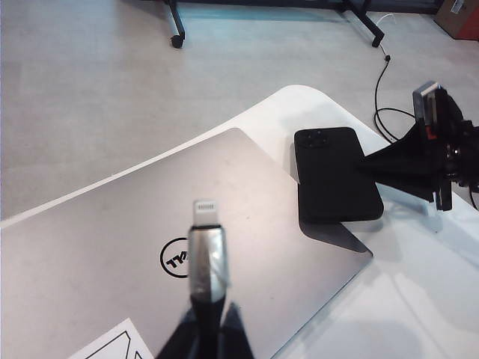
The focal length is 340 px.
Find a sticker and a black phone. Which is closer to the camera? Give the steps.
Sticker: pixel (174, 256), depth ≈ 31.3 cm
Black phone: pixel (337, 192), depth ≈ 38.1 cm
Comparison: 31.3 < 38.1
Closer to the camera: sticker
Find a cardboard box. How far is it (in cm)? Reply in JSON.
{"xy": [458, 15], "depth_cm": 244.7}
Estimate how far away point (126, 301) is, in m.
0.281
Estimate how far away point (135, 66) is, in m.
1.652
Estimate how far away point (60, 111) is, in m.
1.374
